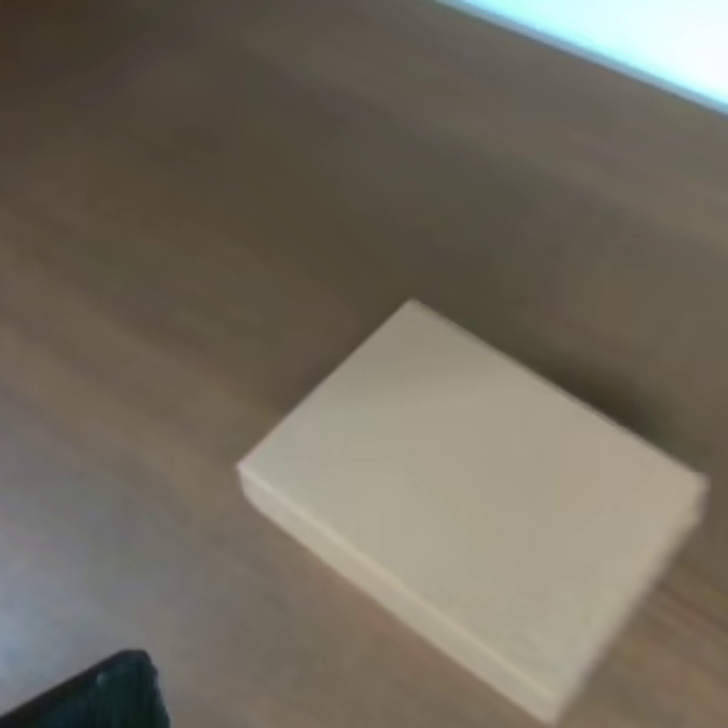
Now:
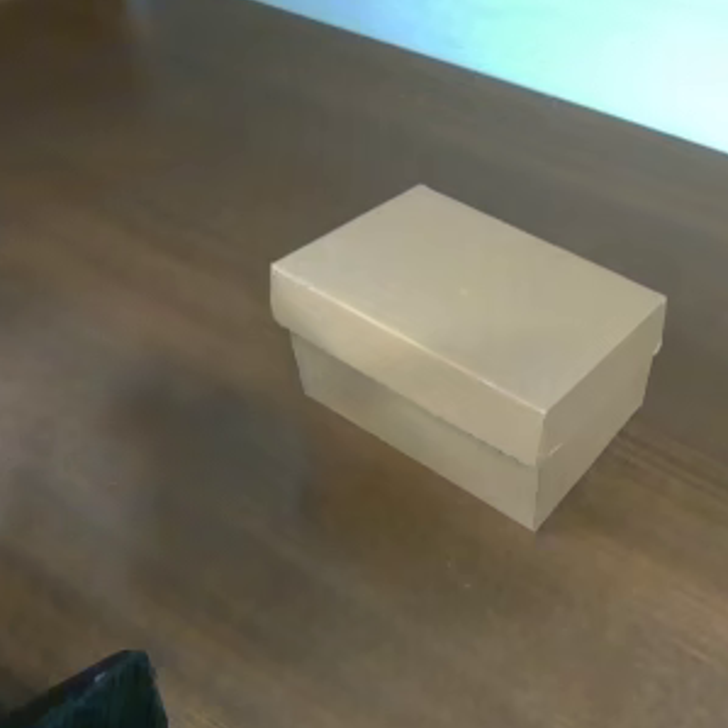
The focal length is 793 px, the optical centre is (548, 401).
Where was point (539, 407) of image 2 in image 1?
[551, 691]
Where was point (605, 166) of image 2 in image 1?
[641, 163]
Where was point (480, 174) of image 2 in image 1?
[492, 183]
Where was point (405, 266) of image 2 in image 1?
[394, 455]
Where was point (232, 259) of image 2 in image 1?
[211, 334]
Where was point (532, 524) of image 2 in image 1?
[552, 720]
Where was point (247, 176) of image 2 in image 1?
[221, 203]
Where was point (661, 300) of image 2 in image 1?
[698, 487]
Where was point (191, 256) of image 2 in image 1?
[165, 332]
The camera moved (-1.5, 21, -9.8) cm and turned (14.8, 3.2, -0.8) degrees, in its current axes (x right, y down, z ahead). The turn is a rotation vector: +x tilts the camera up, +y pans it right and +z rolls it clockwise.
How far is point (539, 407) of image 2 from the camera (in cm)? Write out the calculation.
Same point in image 1: (551, 691)
Lens distortion: small
Corrected for the turn = (551, 691) rotated by (-14.8, -3.2, 0.8) degrees = (497, 954)
Parallax in y = 954 - 407 = 547 px
Pixels from centre = 954 - 401 = 553 px
Depth = (focal length * move down - pixels from centre * move ahead) / parallax = (793 * 21 - 553 * (-9.8)) / 547 = (16653 - (-5419.4)) / 547 = 22072.4 / 547 = 40.4 cm
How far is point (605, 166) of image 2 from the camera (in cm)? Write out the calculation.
Same point in image 1: (641, 163)
Lens distortion: small
Corrected for the turn = (641, 163) rotated by (-14.8, -3.2, 0.8) degrees = (595, 376)
Parallax in y = 376 - 166 = 210 px
Pixels from centre = 376 - 401 = -25 px
Depth = (focal length * move down - pixels from centre * move ahead) / parallax = (793 * 21 - (-25) * (-9.8)) / 210 = (16653 - 245) / 210 = 16408 / 210 = 78.1 cm
